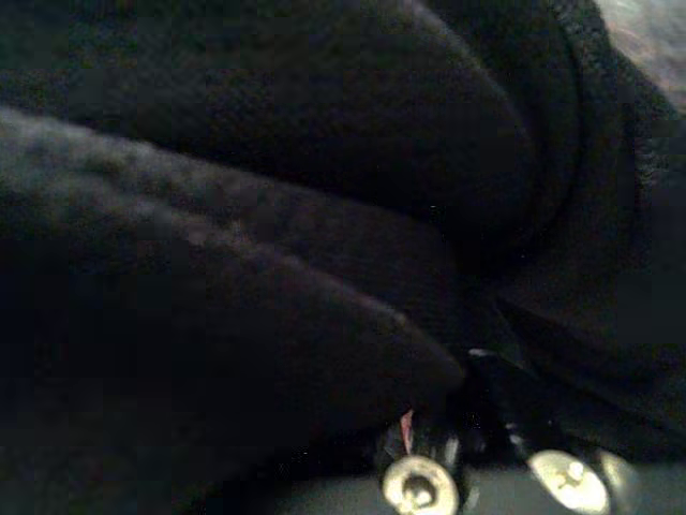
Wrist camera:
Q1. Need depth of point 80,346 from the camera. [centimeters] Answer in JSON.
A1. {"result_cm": 5.6}

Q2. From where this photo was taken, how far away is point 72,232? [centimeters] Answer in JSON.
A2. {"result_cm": 5.3}

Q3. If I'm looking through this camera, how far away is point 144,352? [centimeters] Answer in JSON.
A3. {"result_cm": 5.8}

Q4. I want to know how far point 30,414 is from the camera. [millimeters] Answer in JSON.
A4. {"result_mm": 54}

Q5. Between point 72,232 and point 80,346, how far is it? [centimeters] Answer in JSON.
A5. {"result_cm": 1.5}

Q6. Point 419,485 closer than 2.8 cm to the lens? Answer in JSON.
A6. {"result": false}

